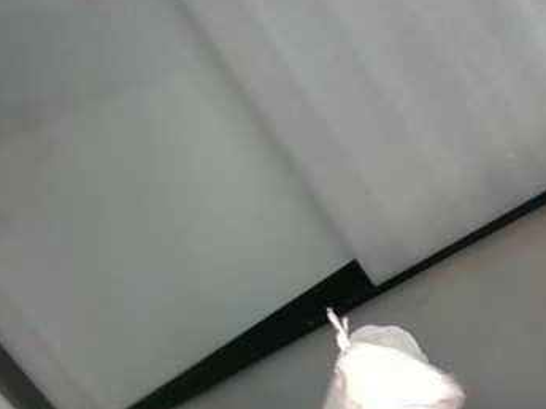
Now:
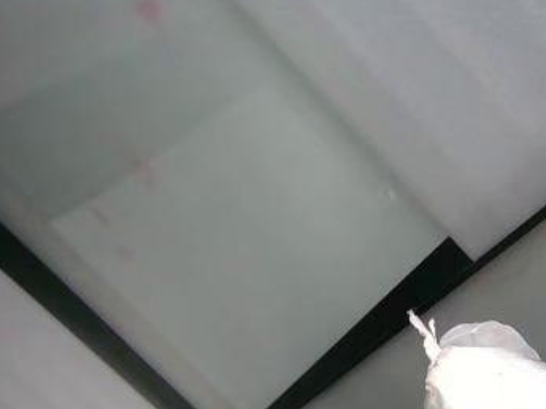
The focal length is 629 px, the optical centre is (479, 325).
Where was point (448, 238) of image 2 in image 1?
[353, 260]
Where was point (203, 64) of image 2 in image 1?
[134, 48]
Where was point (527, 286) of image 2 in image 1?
[421, 317]
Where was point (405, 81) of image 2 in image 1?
[337, 109]
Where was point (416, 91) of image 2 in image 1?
[346, 119]
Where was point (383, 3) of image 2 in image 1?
[328, 35]
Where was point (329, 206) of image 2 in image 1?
[239, 210]
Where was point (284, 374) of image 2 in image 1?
[158, 372]
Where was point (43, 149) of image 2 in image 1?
out of view
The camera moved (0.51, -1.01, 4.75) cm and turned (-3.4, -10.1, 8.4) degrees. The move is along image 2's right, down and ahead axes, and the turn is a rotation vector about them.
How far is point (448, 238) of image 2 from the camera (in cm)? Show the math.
In image 1: (353, 260)
Lens distortion: small
Corrected for the turn = (353, 260) rotated by (3.4, 10.1, -8.4) degrees = (454, 235)
Shift in x = 454 - 448 = 6 px, too small to triangulate
Estimated depth ≈ 79.6 cm
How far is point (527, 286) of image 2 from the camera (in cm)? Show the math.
In image 1: (421, 317)
Lens distortion: small
Corrected for the turn = (421, 317) rotated by (3.4, 10.1, -8.4) degrees = (529, 280)
Shift in y = 280 - 286 = -6 px, too small to triangulate
Estimated depth ≈ 78.4 cm
